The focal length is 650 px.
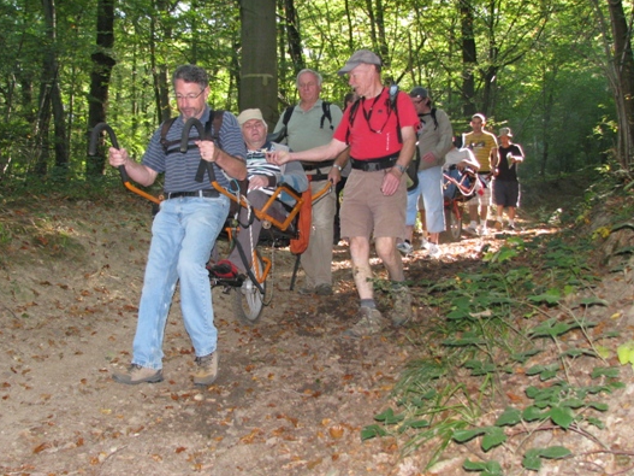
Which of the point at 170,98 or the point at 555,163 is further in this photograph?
the point at 555,163

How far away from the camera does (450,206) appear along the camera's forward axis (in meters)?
12.9

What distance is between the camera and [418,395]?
4.20 metres

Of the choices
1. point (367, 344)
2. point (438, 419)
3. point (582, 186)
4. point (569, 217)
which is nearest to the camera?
point (438, 419)

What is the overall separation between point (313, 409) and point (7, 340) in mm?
2722

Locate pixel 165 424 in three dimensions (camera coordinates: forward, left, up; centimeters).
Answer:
(422, 98, -120)

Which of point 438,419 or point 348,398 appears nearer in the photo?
point 438,419

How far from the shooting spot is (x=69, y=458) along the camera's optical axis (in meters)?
3.71

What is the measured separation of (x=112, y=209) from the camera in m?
9.04

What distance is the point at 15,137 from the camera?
1035cm

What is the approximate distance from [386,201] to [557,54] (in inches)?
533

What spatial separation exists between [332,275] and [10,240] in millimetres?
3964

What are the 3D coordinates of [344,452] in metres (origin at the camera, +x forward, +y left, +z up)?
(3.84, -0.16, -1.25)

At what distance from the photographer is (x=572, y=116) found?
3447 centimetres

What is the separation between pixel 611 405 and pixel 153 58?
55.9 feet

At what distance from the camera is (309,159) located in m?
6.12

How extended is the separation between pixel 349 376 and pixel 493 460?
193cm

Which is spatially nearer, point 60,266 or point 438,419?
point 438,419

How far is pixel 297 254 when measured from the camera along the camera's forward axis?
7425mm

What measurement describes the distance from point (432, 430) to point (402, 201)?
2715 millimetres

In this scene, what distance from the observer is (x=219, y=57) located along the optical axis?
51.4ft

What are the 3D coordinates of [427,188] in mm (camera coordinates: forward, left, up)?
(9702, -1630, 728)

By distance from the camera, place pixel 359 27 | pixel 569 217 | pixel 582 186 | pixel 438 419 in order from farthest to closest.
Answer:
1. pixel 582 186
2. pixel 359 27
3. pixel 569 217
4. pixel 438 419
